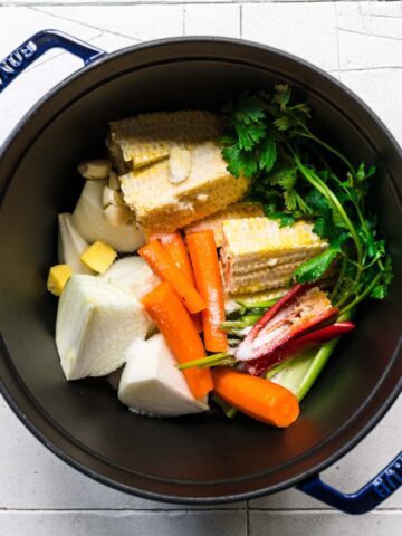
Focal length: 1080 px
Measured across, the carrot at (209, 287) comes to 16mm.
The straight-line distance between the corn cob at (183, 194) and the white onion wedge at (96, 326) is 105mm.
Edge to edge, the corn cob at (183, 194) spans 45mm.
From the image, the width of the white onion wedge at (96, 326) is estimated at 59mm.
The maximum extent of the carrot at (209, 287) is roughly 82mm.
